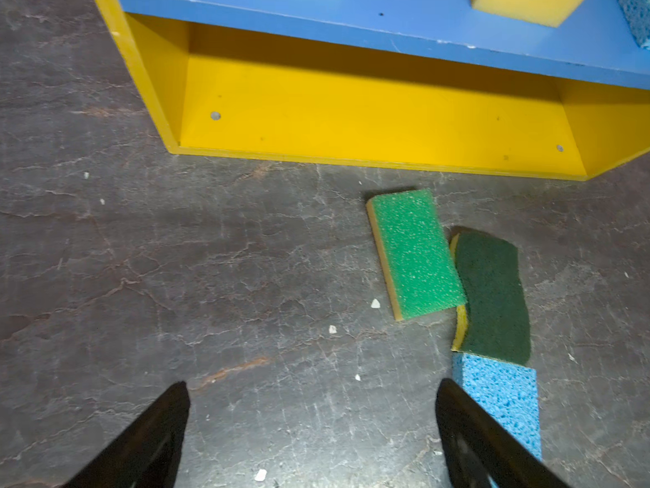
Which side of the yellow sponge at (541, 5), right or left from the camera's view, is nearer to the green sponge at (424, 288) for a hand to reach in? Left.
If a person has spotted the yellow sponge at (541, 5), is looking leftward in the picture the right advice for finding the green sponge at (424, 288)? Yes.
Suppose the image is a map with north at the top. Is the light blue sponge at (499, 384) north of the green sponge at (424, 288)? No.
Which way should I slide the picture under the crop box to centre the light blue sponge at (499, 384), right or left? Left.
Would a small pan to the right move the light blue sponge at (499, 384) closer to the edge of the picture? No.
